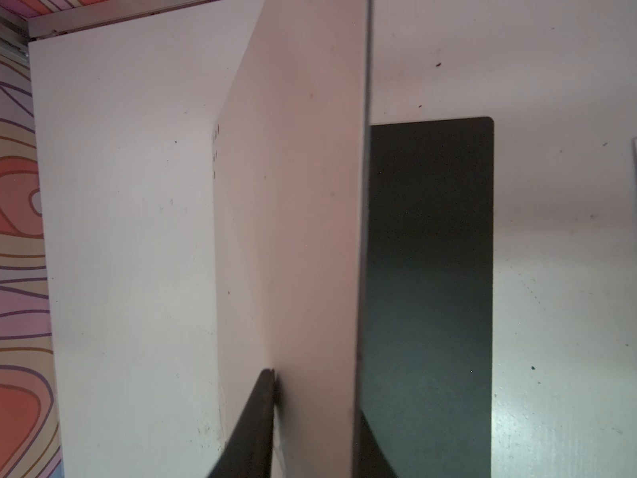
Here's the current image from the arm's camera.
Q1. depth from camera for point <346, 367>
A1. 0.060 m.

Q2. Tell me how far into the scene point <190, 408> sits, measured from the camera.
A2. 0.278 m.

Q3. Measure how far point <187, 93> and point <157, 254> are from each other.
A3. 0.162 m.

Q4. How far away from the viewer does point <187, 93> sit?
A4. 0.264 m.

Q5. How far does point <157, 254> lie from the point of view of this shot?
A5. 0.274 m.

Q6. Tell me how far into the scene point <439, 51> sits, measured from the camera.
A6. 0.242 m.

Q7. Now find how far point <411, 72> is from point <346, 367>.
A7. 0.259 m.

